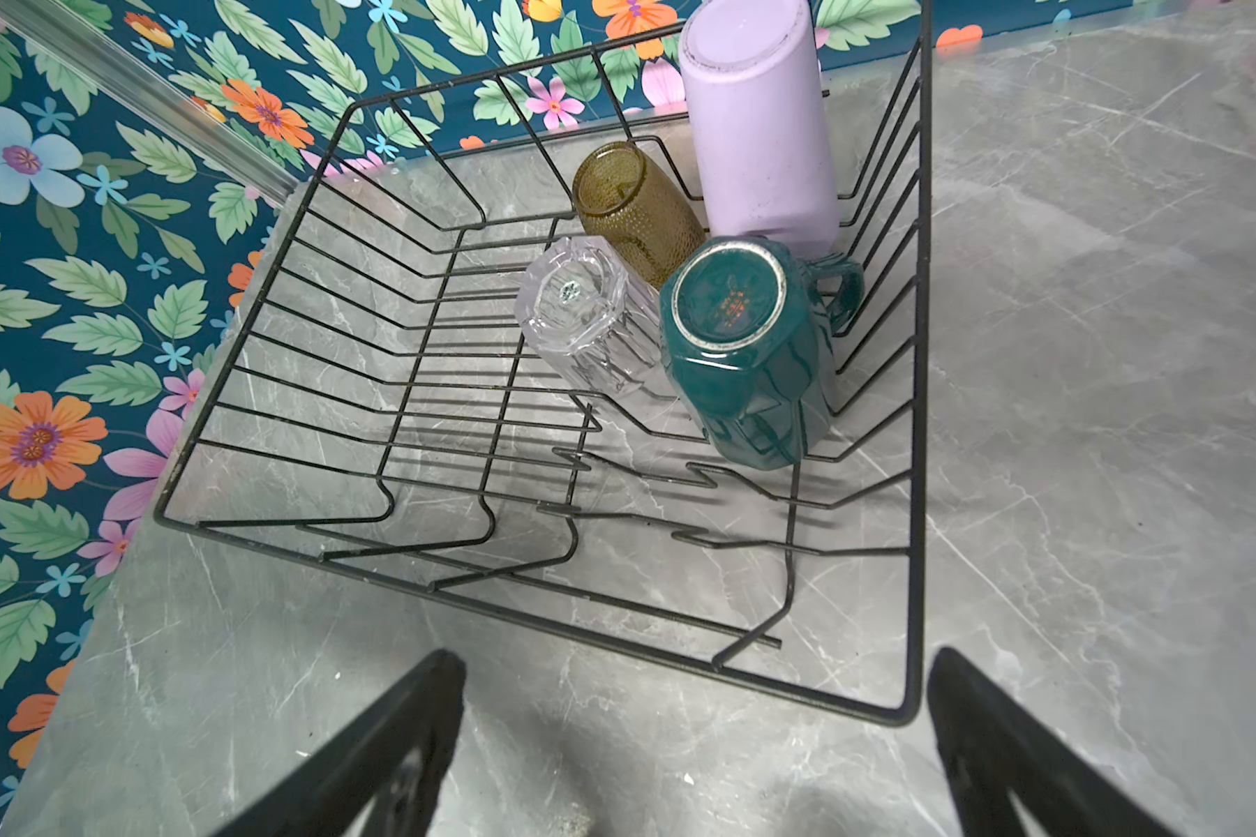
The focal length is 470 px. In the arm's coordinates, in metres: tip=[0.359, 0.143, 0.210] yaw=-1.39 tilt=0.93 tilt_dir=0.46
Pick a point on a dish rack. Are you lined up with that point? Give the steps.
Dish rack: at (917, 434)
Spot straight below the gripper: (807, 639)
Gap right in the image ≈ 0.060 m
Gap up in the image ≈ 0.066 m
Image right, in the arm's axes = (cos(yaw), sin(yaw)) = (cos(-1.39), sin(-1.39)) = (0.180, -0.984)
Image up, in the arm's axes = (-sin(yaw), cos(yaw)) = (0.984, 0.180)
Move = gap right · image right + gap up · image up = 0.060 · (0.180, -0.984) + 0.066 · (0.984, 0.180) = (0.076, -0.047) m
Goal = tip + move = (0.359, 0.143) + (0.076, -0.047) = (0.435, 0.096) m
Length of the move = √(0.076² + (-0.047)²) = 0.089 m
Lined up (within 0.02 m)? 0.089 ≥ 0.02, so no
